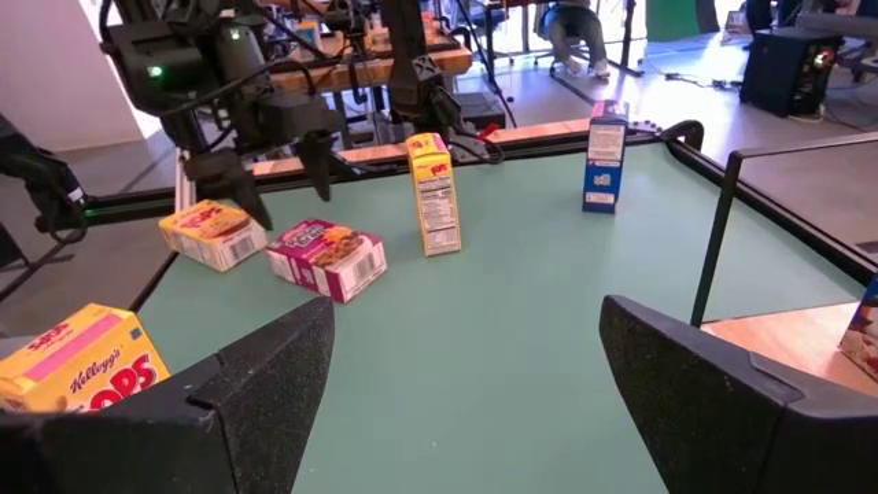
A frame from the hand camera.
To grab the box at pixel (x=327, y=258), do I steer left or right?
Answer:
Left.
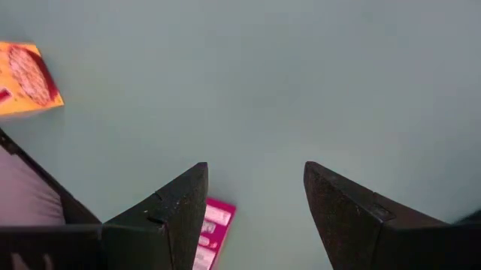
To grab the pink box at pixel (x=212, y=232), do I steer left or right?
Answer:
Left.
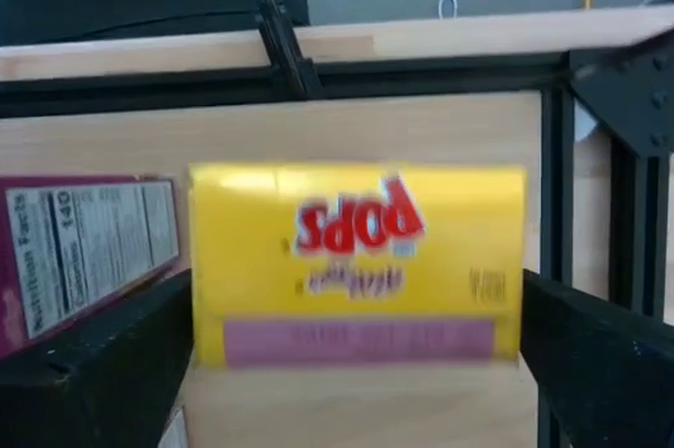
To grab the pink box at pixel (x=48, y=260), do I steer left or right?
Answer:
Left.
